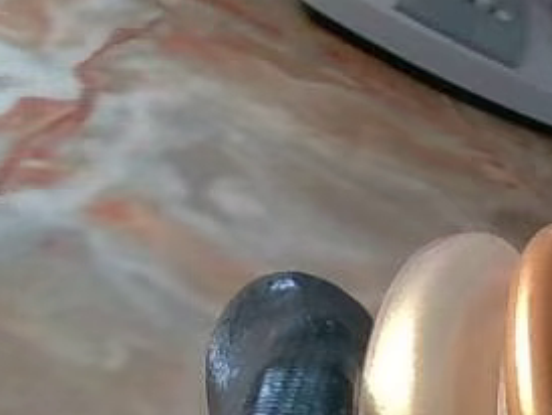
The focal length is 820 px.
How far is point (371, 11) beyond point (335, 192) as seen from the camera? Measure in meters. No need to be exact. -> Estimated 0.17 m.
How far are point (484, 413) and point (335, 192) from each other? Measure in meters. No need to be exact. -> Looks like 0.34 m.
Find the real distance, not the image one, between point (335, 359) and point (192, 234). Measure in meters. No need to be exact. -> Just about 0.27 m.
